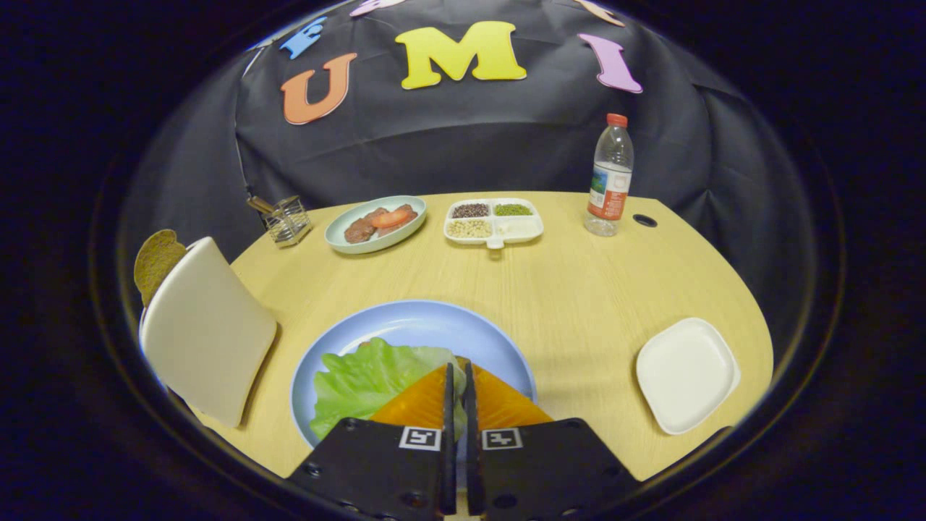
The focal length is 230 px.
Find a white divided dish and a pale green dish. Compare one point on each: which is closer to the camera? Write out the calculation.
White divided dish: at (524, 229), depth: about 35.8 cm
Pale green dish: at (343, 230), depth: about 43.3 cm
Depths: 35.8 < 43.3
Answer: white divided dish
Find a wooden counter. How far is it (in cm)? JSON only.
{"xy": [579, 289], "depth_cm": 25.6}
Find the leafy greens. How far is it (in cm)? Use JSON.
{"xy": [362, 380], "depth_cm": 13.9}
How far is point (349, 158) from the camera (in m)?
0.60
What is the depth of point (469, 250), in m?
0.34
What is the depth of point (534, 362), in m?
0.18
